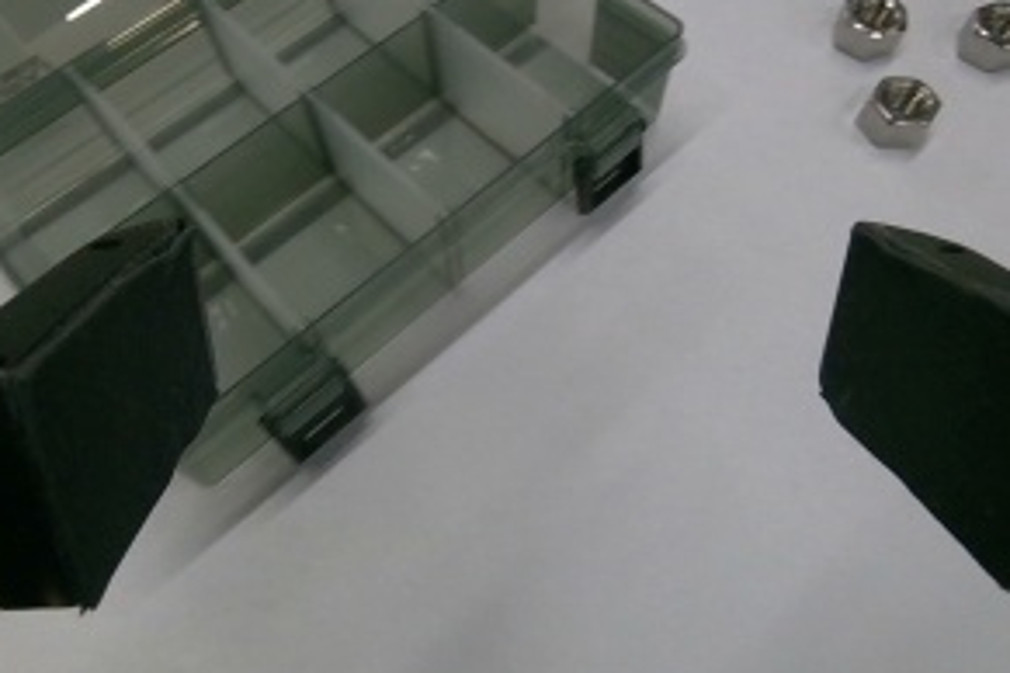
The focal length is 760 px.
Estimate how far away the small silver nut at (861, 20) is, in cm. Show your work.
True size ≈ 2.3 cm
Edges: (840, 10), (899, 40)
Size in the image = sqrt((899 - 840)^2 + (40 - 10)^2) = 66 px
Depth = focal length * true size / size in the image = 760 * 2.3 / 66 = 26.5 cm
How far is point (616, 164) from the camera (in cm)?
23.7
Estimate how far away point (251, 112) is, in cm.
27.4
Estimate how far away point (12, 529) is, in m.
0.07
